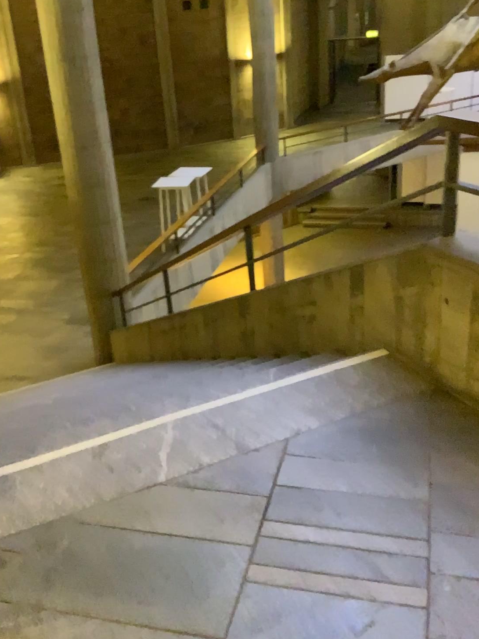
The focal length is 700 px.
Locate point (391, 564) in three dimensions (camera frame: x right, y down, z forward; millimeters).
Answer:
(392, 626, 1859)

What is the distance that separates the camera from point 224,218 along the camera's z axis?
4118mm

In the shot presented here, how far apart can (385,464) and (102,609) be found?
0.95 meters

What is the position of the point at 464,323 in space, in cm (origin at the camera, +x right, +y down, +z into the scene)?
(76, 1, 241)

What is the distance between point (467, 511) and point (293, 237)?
76.2 inches

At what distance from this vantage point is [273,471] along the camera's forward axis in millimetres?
2233

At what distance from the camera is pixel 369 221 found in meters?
3.05

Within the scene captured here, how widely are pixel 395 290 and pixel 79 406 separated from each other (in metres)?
1.74

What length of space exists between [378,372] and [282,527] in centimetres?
92

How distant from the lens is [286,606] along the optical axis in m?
1.76

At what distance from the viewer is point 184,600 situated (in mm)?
1791

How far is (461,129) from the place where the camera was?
2335 millimetres

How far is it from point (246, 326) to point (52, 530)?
2260 millimetres

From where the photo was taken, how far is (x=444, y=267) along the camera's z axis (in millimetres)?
2448

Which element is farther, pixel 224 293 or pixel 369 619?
pixel 224 293

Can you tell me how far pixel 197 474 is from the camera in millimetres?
2245

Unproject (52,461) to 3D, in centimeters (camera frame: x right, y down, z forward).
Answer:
(-61, 47, 234)

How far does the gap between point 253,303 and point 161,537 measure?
2.23 metres

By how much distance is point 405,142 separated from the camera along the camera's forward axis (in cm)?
269
